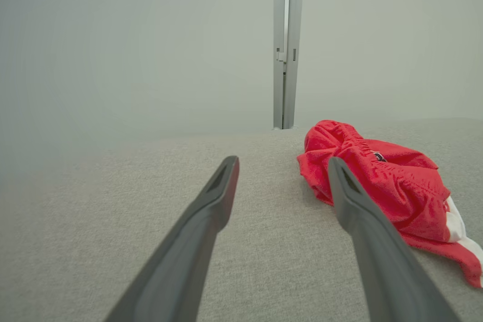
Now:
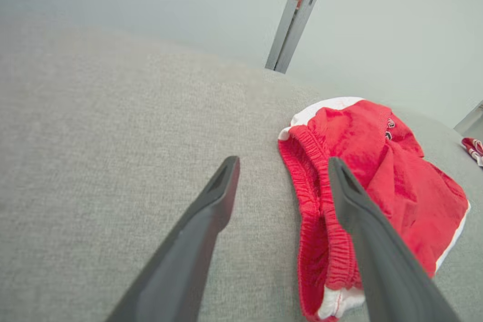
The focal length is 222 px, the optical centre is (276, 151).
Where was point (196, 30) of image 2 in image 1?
[206, 115]
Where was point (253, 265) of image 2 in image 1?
out of view
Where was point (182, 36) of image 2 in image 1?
[197, 123]
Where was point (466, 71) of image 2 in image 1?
[474, 57]
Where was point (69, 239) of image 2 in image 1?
out of view
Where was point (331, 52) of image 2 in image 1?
[328, 91]
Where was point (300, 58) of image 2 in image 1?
[302, 105]
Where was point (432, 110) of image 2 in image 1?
[457, 105]
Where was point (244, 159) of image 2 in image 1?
[251, 231]
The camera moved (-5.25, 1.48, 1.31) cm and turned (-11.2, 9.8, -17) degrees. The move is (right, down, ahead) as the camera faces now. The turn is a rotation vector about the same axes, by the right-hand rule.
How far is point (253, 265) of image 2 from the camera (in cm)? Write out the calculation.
Match in image 1: out of view, so can't triangulate
Depth ≈ 16.5 cm
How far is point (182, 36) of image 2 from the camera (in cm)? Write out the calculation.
Match in image 1: (197, 123)
Lens distortion: small
With the camera's turn undone = (197, 123) rotated by (11.2, -9.8, 17) degrees = (166, 42)
Shift in x = 166 - 182 = -16 px
Pixels from centre = 166 - 276 = -110 px
Depth = (focal length · move right - pixels from centre · move ahead) / shift = (222 · (-5.25) - (-110) · 1.31) / (-16) = (-1165.5 - (-144.1)) / (-16) = -1021.4 / (-16) = 63.8 cm
